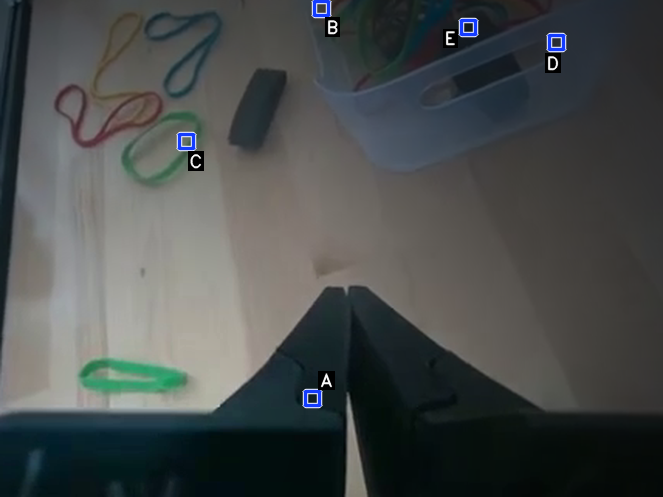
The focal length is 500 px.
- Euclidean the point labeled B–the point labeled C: 13 centimeters
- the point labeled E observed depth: 27 centimeters
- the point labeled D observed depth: 21 centimeters
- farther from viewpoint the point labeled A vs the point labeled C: the point labeled C
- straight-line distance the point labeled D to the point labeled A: 20 centimeters
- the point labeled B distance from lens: 35 centimeters
